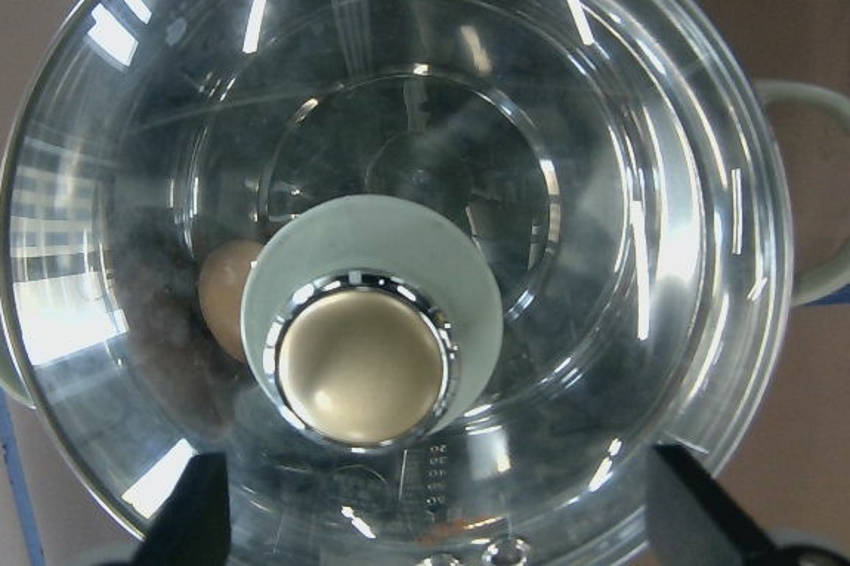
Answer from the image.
### To keep the beige-topped knob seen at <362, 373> from colliding with the egg seen at <226, 266>, which sideways direction in the image should it not be moved, left or right?
Left

### Imagine a barrier running down the right edge of the frame. Which would be nearer to it sideways, the beige-topped knob or the egg seen at <226, 266>?
The beige-topped knob

### If you set aside whichever of the egg seen at <226, 266> and the beige-topped knob is farther from the camera, is the egg seen at <226, 266> what remains?
No

